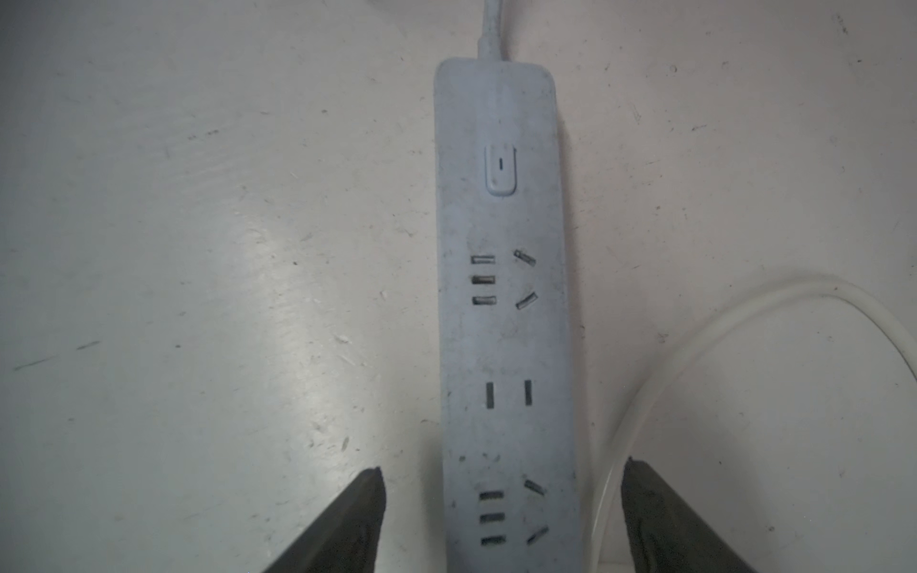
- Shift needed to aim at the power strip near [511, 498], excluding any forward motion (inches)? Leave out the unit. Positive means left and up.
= -0.3, -0.4
